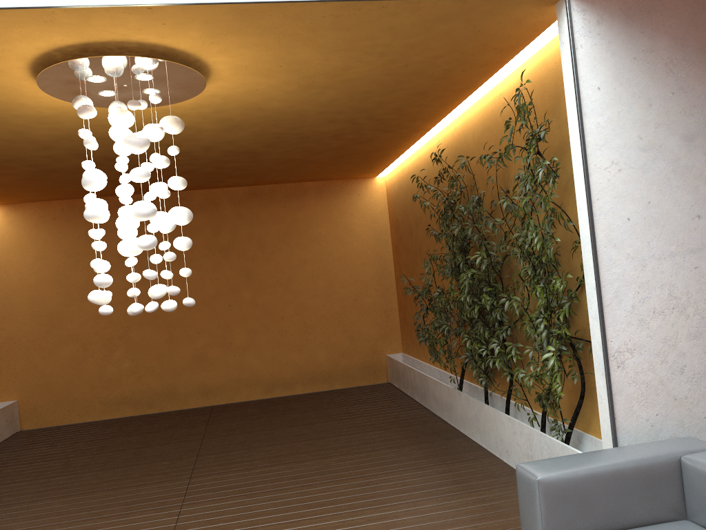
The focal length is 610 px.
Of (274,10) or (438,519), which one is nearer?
(274,10)

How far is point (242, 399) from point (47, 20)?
20.8 ft

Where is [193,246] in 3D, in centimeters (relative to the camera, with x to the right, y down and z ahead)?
(-222, -26, 851)

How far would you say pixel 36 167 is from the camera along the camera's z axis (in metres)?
6.18

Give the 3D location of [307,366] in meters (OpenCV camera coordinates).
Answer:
(-0.64, 1.45, 8.72)

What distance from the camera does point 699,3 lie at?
3460 millimetres

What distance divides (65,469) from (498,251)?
4564mm

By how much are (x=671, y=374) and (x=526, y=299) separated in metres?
1.20

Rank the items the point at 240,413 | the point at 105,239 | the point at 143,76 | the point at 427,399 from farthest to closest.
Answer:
the point at 105,239 > the point at 240,413 > the point at 427,399 > the point at 143,76

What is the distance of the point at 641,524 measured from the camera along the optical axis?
2664 mm

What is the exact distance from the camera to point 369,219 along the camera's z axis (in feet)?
29.3

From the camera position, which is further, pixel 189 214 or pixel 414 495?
pixel 414 495

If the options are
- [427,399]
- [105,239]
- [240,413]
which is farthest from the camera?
[105,239]

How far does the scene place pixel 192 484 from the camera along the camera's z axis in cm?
504

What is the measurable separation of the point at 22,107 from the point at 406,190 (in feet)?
15.4

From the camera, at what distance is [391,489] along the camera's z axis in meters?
4.47

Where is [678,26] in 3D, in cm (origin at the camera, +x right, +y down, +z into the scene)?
(183, -134, 343)

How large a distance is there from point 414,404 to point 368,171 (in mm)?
3205

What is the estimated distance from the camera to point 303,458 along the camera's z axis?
5462 millimetres

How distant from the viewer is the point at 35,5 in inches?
113

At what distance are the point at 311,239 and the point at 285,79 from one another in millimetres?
4609

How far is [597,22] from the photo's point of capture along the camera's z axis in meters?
3.35

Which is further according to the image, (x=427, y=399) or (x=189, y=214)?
(x=427, y=399)
